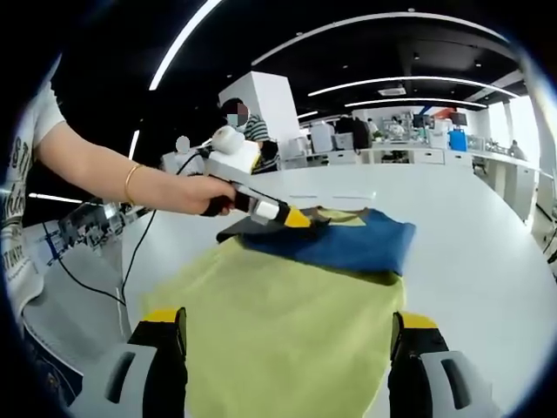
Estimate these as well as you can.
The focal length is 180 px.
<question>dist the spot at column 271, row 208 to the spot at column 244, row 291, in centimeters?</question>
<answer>12.0</answer>
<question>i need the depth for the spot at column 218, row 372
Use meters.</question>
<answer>0.127</answer>
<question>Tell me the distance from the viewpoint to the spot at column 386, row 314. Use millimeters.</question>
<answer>149</answer>
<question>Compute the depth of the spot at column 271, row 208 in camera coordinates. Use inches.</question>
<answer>10.0</answer>
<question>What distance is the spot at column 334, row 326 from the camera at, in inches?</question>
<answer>6.2</answer>
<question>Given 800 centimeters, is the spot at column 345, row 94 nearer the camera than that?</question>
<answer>Yes.</answer>
